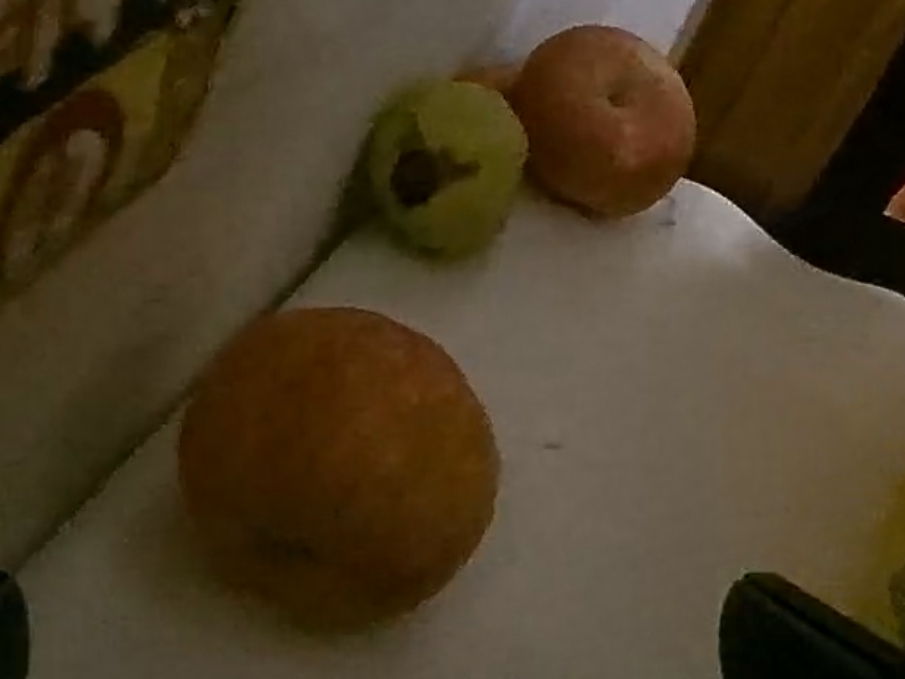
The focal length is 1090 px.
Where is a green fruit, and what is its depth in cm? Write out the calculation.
Location: (450, 145)
Endpoints: (430, 252), (458, 82)
Size in pixels = √((458 − 430)² + (252 − 82)²) = 172 px
True size ≈ 5.2 cm
Distance = focal length × true size / size in pixels = 1090 × 5.2 / 172 = 33.0 cm
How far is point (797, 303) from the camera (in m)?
0.396
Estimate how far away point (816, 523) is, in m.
0.310
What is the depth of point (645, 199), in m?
0.374
